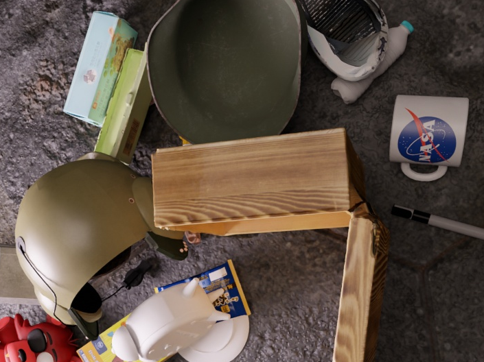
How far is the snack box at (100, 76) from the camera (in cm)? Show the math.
Edge pixels: (117, 16), (78, 119)
Physical size ≈ 18.1 cm
Size in the image = √((117 − 78)² + (119 − 16)²) = 110 px
Focal length ≈ 630 px
Depth = focal length × physical size / size in the image = 630 × 18.1 / 110 = 103.7 cm
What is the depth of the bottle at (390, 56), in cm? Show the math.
Edge pixels: (338, 96), (411, 24)
Physical size ≈ 14.7 cm
Size in the image = √((411 − 338)² + (96 − 24)²) = 103 px
Depth = focal length × physical size / size in the image = 630 × 14.7 / 103 = 89.9 cm
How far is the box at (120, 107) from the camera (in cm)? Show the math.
Edge pixels: (144, 52), (109, 156)
Physical size ≈ 17.5 cm
Size in the image = √((144 − 109)² + (156 − 52)²) = 110 px
Depth = focal length × physical size / size in the image = 630 × 17.5 / 110 = 100.2 cm
